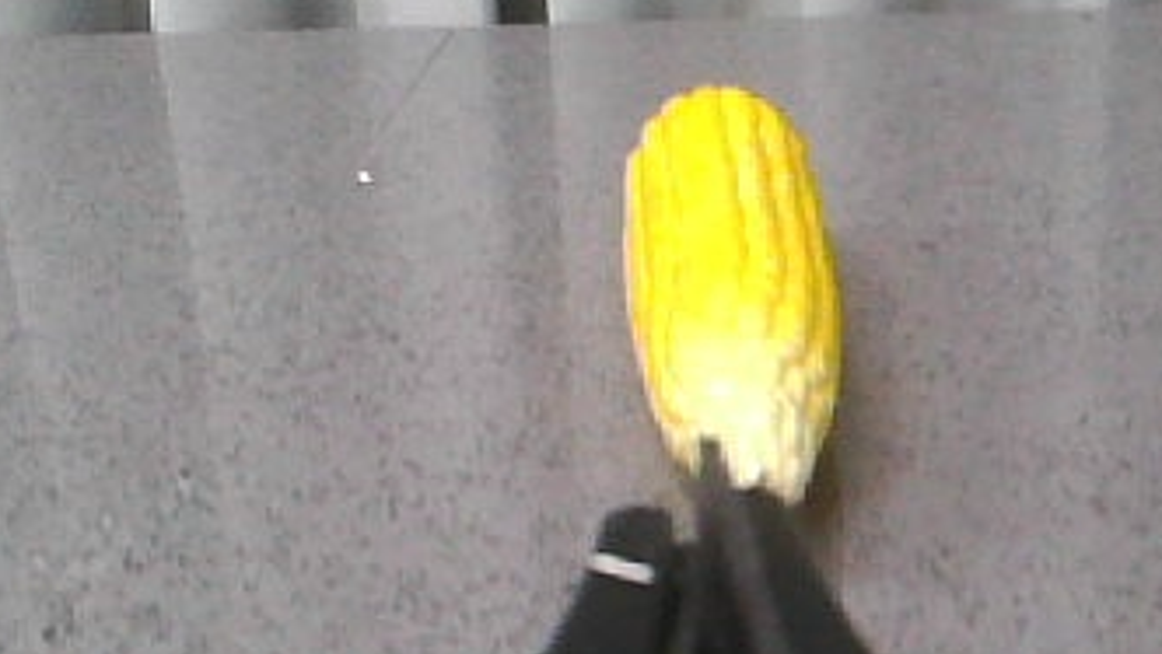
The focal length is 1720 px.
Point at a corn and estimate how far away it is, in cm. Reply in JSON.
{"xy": [733, 281], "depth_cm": 36.1}
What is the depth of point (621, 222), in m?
0.52
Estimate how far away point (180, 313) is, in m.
0.47
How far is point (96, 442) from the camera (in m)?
0.40
